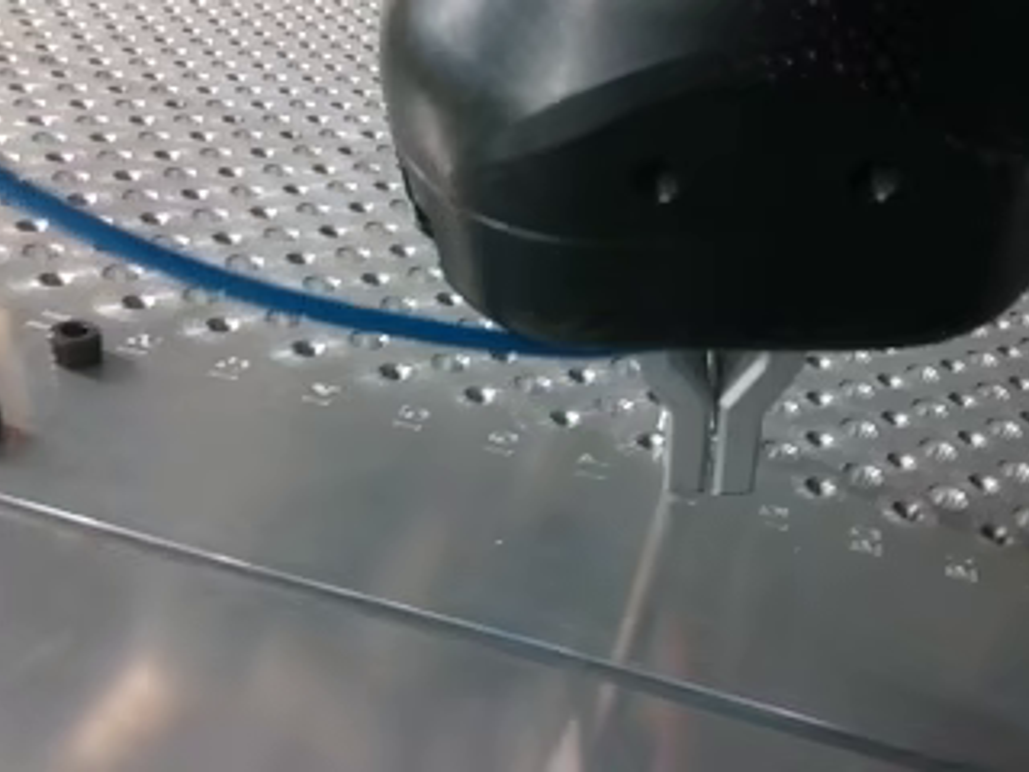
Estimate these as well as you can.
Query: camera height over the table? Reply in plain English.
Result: The lens's height over the table is 4.9 inches.
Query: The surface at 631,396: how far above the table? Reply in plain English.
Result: The surface at 631,396 is 0.0 inches above the table.
